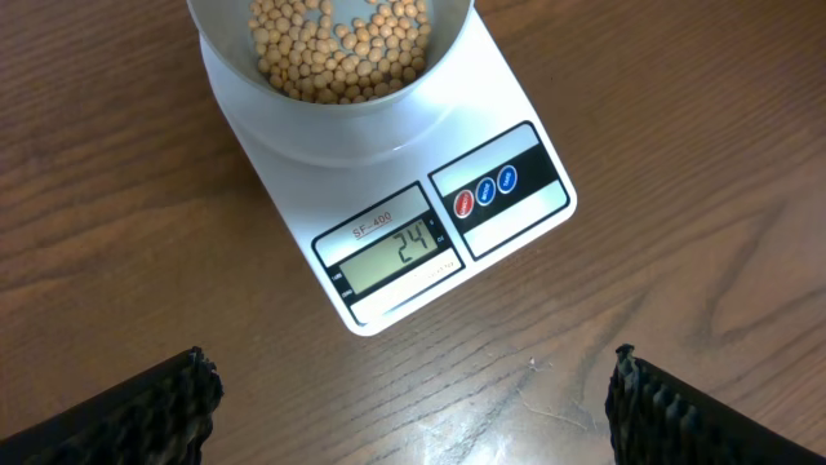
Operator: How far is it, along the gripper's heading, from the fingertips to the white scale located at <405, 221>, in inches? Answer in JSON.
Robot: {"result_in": 5.5}
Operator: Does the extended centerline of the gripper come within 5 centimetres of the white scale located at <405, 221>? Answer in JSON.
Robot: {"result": true}
